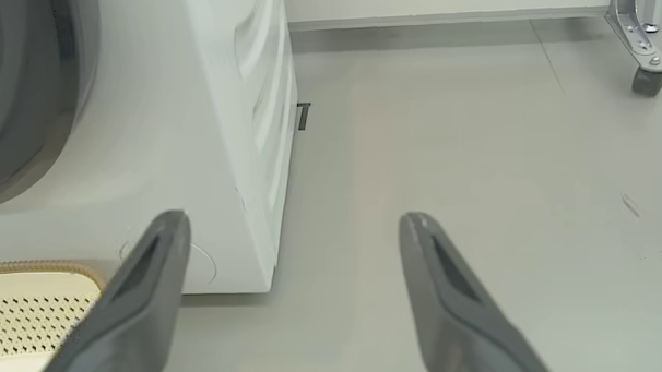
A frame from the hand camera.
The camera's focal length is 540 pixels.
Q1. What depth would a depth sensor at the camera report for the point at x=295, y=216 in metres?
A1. around 0.742 m

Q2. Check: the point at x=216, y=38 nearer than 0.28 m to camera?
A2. no

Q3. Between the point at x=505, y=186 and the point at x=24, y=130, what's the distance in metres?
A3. around 0.603 m

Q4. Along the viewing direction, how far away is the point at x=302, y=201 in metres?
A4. around 0.764 m

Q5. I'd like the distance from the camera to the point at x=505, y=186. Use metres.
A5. around 0.762 m

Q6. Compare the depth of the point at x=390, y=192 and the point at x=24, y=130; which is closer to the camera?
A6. the point at x=24, y=130

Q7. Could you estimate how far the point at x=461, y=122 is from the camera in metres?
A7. around 0.872 m

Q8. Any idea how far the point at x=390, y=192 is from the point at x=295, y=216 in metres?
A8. around 0.138 m

